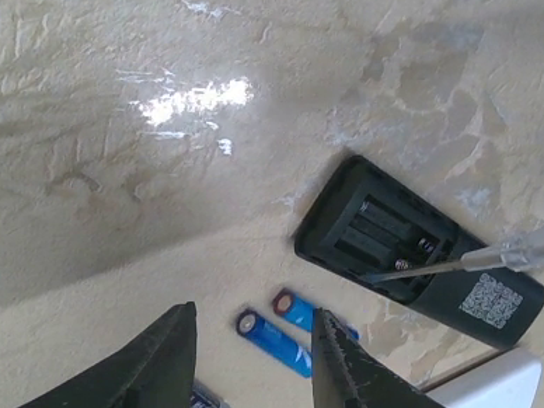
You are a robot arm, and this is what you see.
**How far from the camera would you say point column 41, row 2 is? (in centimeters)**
12.7 centimeters

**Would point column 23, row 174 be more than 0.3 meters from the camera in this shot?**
nope

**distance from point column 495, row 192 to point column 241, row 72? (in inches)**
5.3 inches

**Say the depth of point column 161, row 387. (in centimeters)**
9.7 centimeters

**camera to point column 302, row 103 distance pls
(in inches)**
6.7 inches

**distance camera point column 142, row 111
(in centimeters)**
14.8 centimeters

